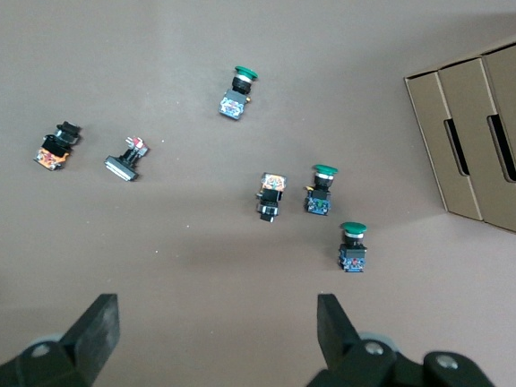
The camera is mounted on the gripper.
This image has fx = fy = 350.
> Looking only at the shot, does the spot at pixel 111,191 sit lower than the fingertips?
No.
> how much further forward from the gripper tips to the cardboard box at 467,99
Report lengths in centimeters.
Estimated 29cm.
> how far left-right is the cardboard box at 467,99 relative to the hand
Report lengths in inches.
From here, 12in right.
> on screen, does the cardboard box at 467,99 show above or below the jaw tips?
The cardboard box at 467,99 appears above the jaw tips in the picture.
